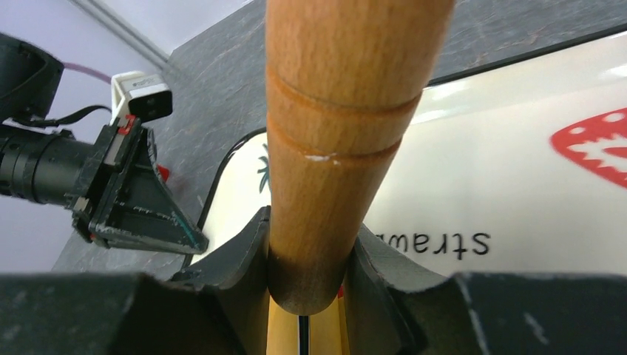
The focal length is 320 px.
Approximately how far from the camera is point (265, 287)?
11.2 centimetres

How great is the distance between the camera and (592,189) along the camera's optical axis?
0.456ft

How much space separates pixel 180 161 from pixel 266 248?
341mm

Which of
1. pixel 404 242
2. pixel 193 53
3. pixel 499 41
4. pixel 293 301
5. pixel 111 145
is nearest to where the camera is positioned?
pixel 293 301

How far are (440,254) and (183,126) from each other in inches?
15.95

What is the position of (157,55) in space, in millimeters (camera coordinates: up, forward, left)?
(275, 703, 342)

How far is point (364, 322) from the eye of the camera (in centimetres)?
8.8

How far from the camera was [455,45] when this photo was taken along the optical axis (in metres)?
0.228

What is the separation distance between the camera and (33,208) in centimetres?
52.0

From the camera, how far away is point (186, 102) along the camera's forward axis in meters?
0.504

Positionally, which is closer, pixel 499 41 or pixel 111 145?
pixel 499 41

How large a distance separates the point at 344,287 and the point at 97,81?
2.274 feet

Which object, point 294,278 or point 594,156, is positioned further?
point 594,156

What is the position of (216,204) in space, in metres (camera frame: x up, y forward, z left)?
(-0.024, 0.299, 0.090)

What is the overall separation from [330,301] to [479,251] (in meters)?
0.086

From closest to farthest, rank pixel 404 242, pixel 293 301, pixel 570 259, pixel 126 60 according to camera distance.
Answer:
pixel 293 301, pixel 570 259, pixel 404 242, pixel 126 60

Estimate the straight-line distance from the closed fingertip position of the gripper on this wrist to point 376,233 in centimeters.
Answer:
6.1

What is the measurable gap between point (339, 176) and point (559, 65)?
175 mm

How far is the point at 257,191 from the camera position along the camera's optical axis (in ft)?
0.910

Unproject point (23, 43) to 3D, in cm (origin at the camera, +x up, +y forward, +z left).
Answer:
(10.6, 24.8, 22.5)

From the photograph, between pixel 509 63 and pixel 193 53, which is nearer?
pixel 509 63

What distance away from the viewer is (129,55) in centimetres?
67.7

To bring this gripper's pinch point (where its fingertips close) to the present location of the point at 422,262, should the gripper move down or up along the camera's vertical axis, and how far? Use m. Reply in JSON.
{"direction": "down", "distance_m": 0.028}

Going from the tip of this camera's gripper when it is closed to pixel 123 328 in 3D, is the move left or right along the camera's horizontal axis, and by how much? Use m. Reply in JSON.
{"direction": "left", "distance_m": 0.020}

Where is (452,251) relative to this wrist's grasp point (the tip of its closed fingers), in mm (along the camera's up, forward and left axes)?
(-20, 13, -73)

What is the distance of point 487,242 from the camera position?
0.508 ft

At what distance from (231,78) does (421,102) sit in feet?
1.008
